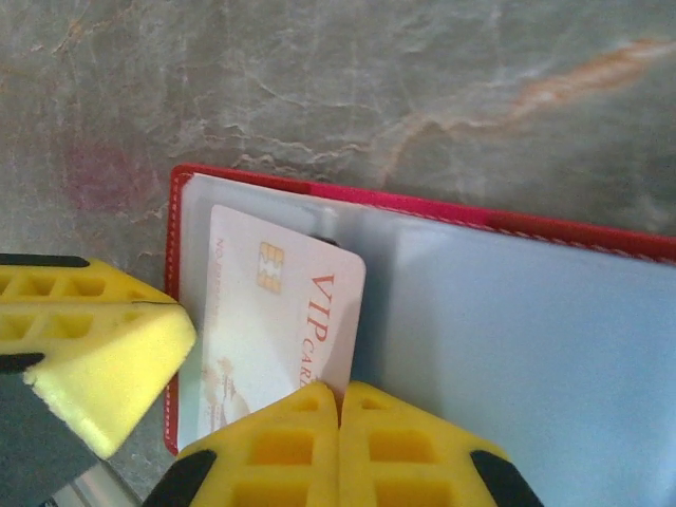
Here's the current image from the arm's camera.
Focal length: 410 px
Q1. whats closer to the camera the spot at (81, 143) or the spot at (162, 174)
Tell me briefly.
A1. Going with the spot at (162, 174).

Q2. What depth would a depth sensor at the camera report for the spot at (326, 39)? Use centimeters. Tell me briefly.
A2. That's 10.0 cm.

Q3. So how far away from us is the spot at (597, 19) in this picture? Use centimeters. Tell me briefly.
A3. It's about 6.8 cm away.

Q4. Work out whether the spot at (279, 54) or the spot at (63, 129) is the more distant one. Tell me briefly.
A4. The farther one is the spot at (63, 129).

Q5. Along the viewing direction, how far away is the spot at (29, 317)? Use centimeters. Tell me briefly.
A5. I'd say 10.3 cm.

Q6. what's the real distance the spot at (597, 19) to the spot at (29, 317)
Use centimeters. Tell me briefly.
A6. I get 13.8 cm.

